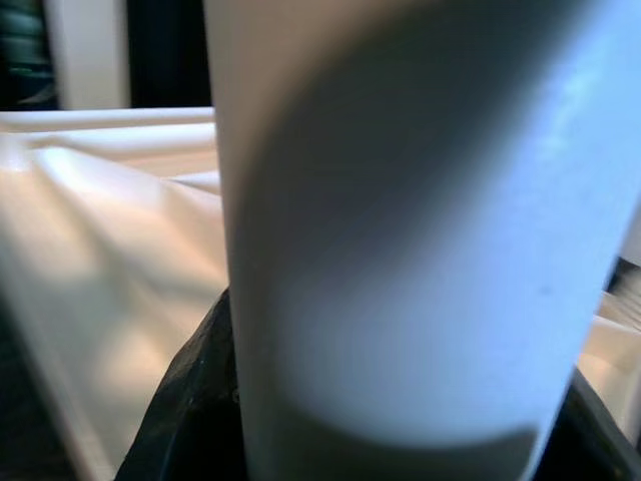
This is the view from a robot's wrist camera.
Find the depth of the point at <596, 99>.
4.6 centimeters
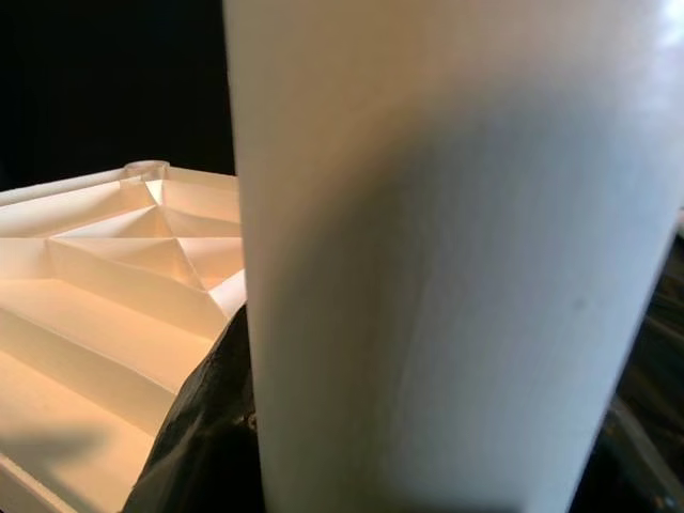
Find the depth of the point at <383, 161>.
4.6 centimeters
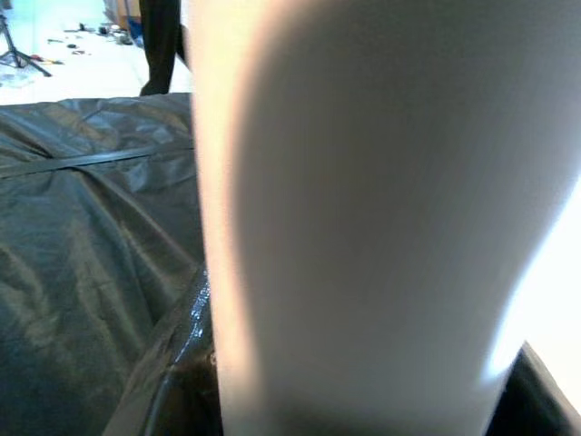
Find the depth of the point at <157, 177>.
31.3 centimeters
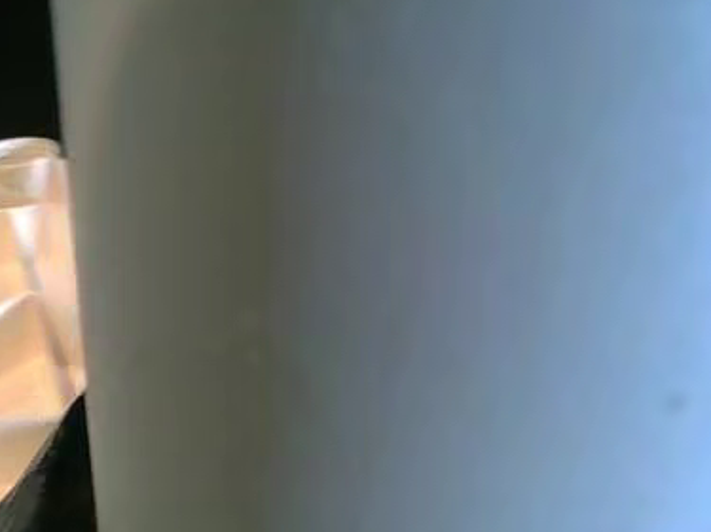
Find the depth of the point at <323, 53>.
4.5 centimeters
